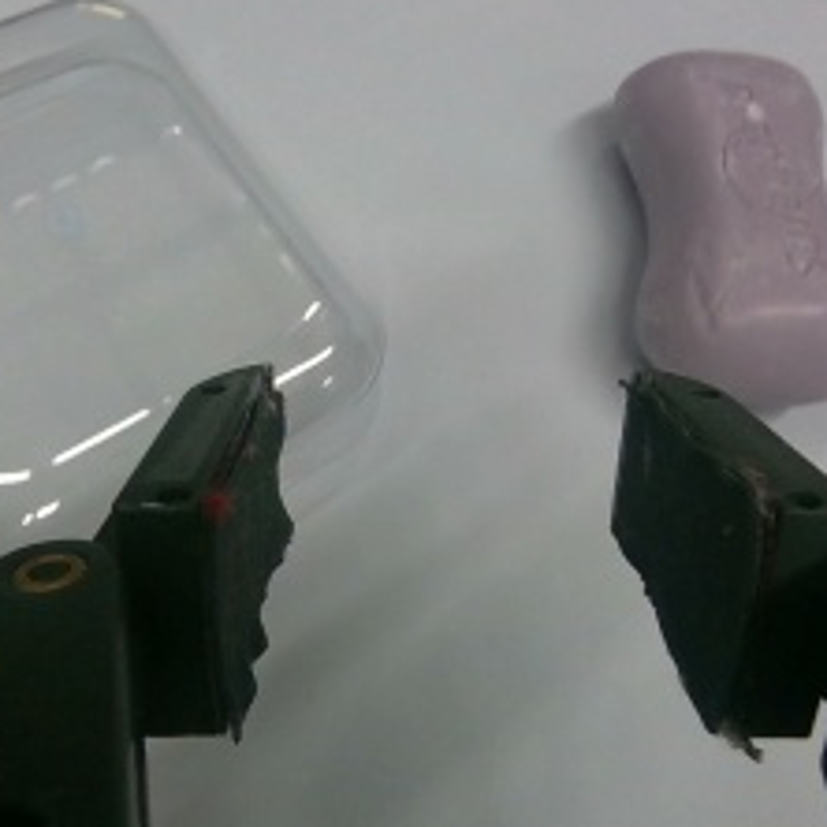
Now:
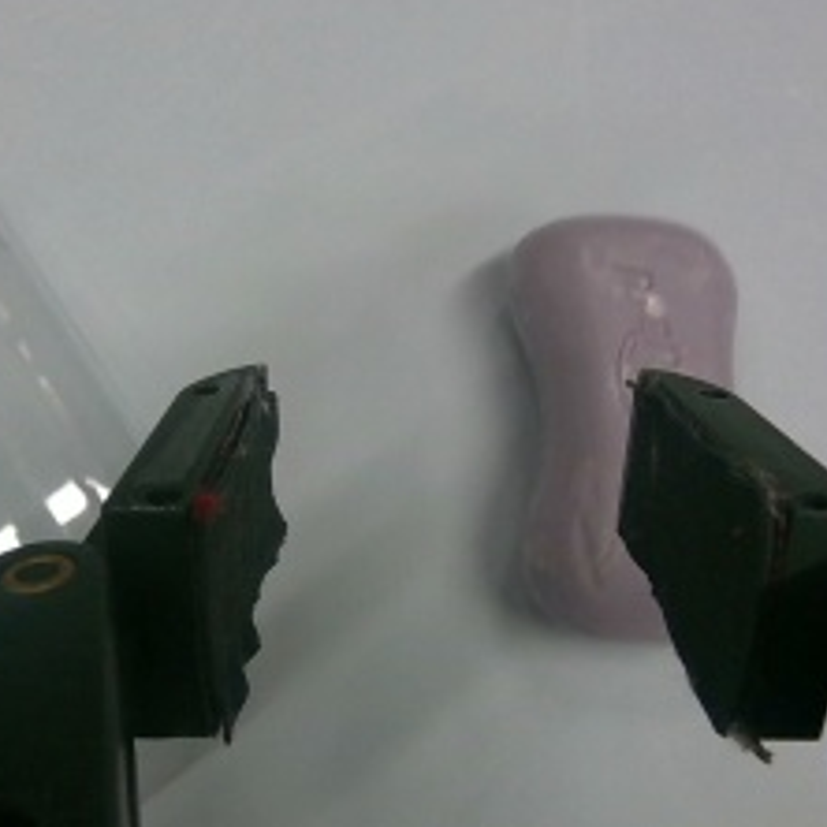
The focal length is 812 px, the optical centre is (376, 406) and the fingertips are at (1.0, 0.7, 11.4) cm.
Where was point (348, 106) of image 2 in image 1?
out of view
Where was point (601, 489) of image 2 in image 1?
[714, 250]
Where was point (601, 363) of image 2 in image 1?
[708, 152]
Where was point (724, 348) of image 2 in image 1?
[816, 155]
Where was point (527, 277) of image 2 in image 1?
[635, 102]
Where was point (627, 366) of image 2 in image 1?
[732, 156]
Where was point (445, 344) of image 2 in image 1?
[557, 173]
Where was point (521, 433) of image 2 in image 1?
[629, 235]
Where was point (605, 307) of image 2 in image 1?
[709, 112]
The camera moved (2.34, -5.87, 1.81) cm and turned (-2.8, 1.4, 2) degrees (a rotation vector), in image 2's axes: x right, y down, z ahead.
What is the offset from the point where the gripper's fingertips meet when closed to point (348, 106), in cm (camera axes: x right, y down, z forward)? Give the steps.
In image 1: out of view, so can't triangulate
Depth ≈ 21.9 cm
Right of the camera = (x − centre x) × depth / focal length = (348 − 376) × 21.9 / 812 = -0.8 cm
Down from the camera = (y − centre y) × depth / focal length = (106 − 406) × 21.9 / 812 = -8.1 cm
Offset = (right, down, depth) − fingertips = (-0.8, -8.1, 21.9) − (1.0, 0.7, 11.4) = (-1.8, -8.8, 10.5) cm
Between the fingers? no
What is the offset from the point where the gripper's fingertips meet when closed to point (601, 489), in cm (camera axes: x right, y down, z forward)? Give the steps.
In image 1: (714, 250)
Lens distortion: small
Corrected for the turn = (714, 250) rotated by (2.8, -1.4, -2) degrees = (688, 199)
Disparity in y = 199 − 489 = -290 px
Pixels from centre = 199 − 406 = -207 px
Depth = (focal length × move down − pixels from centre × move ahead) / disparity = (812 × (-5.87) − (-207) × 1.81) / (-290) = (-4766.44 − (-374.67)) / (-290) = -4391.77 / (-290) = 15.1 cm
Right of the camera = (x − centre x) × depth / focal length = (601 − 376) × 15.1 / 812 = 4.2 cm
Down from the camera = (y − centre y) × depth / focal length = (489 − 406) × 15.1 / 812 = 1.5 cm
Offset = (right, down, depth) − fingertips = (4.2, 1.5, 15.1) − (1.0, 0.7, 11.4) = (3.2, 0.8, 3.7) cm
Between the fingers? no
